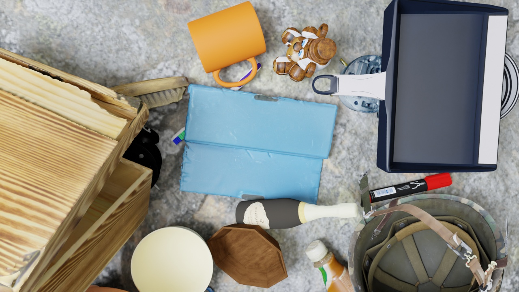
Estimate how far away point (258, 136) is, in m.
0.570
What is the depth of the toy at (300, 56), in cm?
54.9
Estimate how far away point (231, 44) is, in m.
0.521
